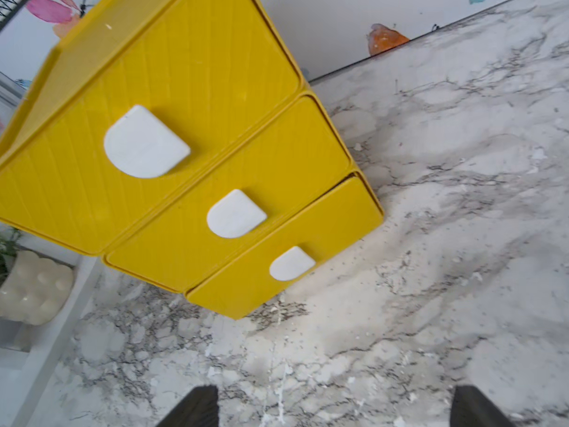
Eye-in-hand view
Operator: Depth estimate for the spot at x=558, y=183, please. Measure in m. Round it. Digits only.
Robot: 0.22
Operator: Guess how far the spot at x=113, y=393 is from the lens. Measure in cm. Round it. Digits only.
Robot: 40
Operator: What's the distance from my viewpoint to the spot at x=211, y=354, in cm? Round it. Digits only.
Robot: 34
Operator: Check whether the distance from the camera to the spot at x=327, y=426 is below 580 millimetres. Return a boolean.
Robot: true
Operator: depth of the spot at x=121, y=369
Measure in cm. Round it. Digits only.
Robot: 41
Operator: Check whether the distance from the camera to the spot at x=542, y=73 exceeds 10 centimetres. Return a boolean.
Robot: true
